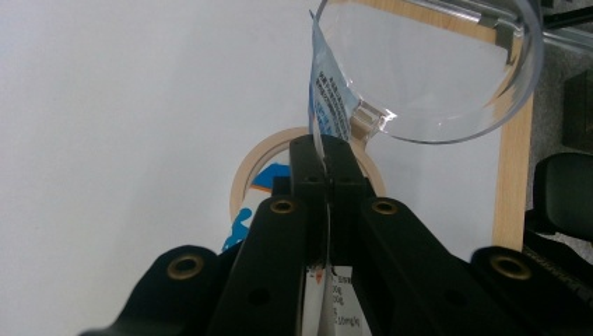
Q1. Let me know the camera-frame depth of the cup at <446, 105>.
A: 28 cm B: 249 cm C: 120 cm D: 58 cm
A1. A

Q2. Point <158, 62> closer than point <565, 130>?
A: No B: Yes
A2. B

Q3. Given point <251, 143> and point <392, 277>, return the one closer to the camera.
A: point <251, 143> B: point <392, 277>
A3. B

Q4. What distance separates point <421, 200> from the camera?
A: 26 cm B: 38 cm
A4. A

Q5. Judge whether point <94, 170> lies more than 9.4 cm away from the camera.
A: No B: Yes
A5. B

